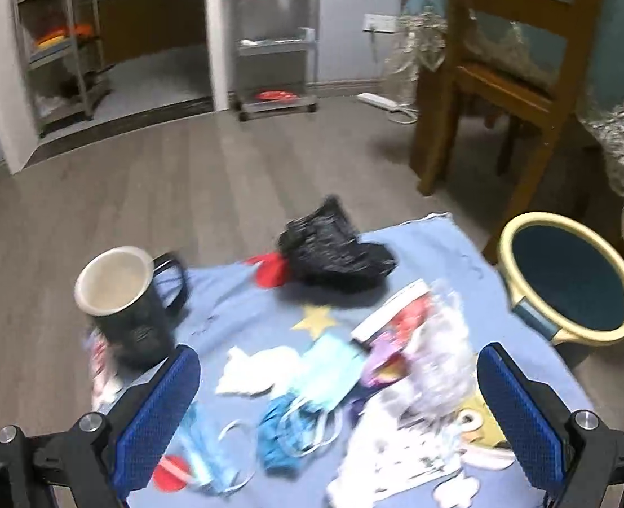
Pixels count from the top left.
### Give me the depth of point column 295, row 436. Use cm.
Its depth is about 27.0 cm.

### Give me the depth of point column 167, row 117. Use cm.
Its depth is about 148.5 cm.

### Give me the depth of point column 206, row 412. Use cm.
Its depth is about 31.0 cm.

### Give me the depth of point column 252, row 18. Use cm.
Its depth is about 121.2 cm.

